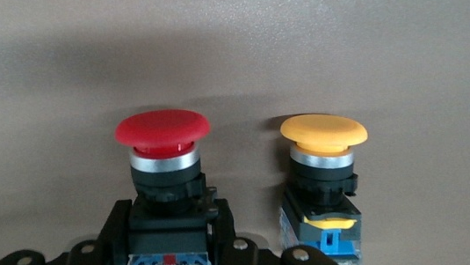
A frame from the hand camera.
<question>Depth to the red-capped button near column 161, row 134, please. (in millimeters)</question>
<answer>134 millimeters</answer>
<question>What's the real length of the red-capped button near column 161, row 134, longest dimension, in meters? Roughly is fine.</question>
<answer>0.04 meters</answer>
